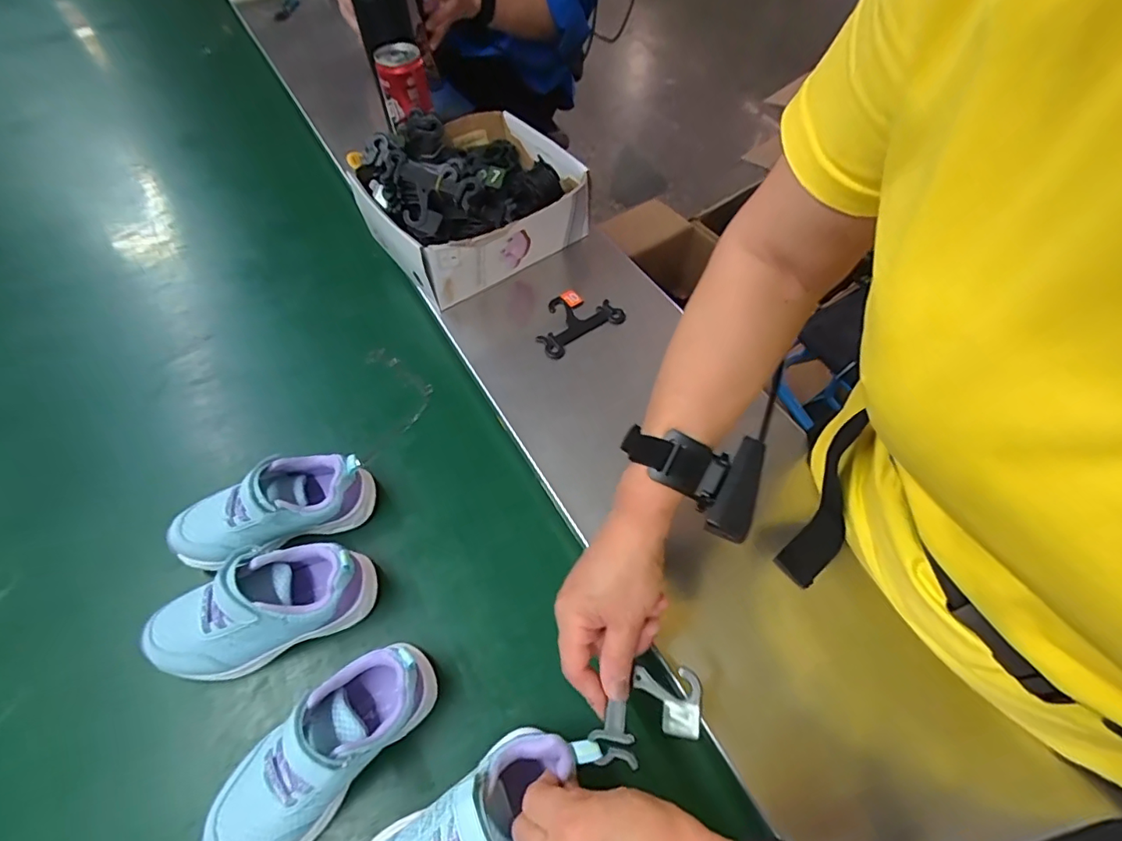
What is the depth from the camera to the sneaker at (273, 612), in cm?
40.5
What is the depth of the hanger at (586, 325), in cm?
58.4
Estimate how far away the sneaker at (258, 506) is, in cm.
44.9
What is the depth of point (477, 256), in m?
0.567
